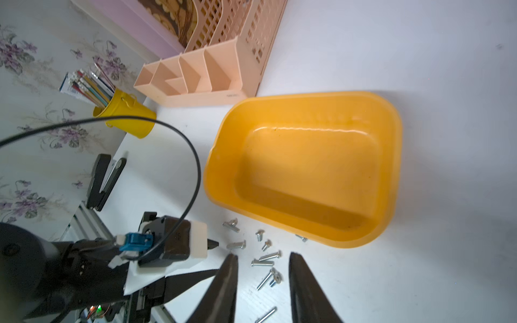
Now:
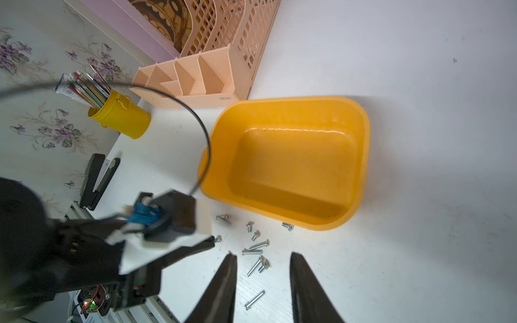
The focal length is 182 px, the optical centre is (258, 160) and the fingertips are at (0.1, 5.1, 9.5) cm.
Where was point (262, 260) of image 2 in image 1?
[273, 272]
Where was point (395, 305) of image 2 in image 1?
out of view
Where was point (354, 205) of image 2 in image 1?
[383, 217]
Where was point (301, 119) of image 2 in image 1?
[316, 117]
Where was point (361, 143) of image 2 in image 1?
[390, 144]
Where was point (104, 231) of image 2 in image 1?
[106, 255]
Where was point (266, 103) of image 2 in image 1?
[277, 100]
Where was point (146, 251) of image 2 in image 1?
[142, 276]
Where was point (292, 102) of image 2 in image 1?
[307, 99]
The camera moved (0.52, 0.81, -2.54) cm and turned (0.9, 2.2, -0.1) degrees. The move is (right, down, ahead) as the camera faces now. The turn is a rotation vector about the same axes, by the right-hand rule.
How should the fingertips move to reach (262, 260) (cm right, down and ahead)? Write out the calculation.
Same point in image 1: (273, 272)
Lens distortion: small
Without the rotation = (273, 272) rotated by (-0.9, -2.2, 0.1) degrees = (266, 276)
Shift in y = 276 - 260 = 16 px
Pixels from centre = 276 - 160 = 116 px
Depth = (focal length · move down - pixels from centre · move ahead) / shift = (182 · 0.81 - 116 · (-2.54)) / 16 = (147.42 - (-294.64)) / 16 = 442.06 / 16 = 27.6 cm
Right of the camera ≈ 0.6 cm
Down from the camera ≈ 14.1 cm
Offset = (right, down, depth) - fingertips = (0.6, 14.1, 27.6) - (0.1, 5.1, 9.5) = (0.5, 9.0, 18.1) cm
Between the fingers? no
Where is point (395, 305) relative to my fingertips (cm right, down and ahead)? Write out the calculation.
Same point in image 1: out of view, so can't triangulate
Estimated depth ≈ 19.6 cm
Right of the camera ≈ 14.9 cm
Down from the camera ≈ 14.6 cm
Offset = (right, down, depth) - fingertips = (14.9, 14.6, 19.6) - (0.1, 5.1, 9.5) = (14.8, 9.5, 10.1) cm
Between the fingers? no
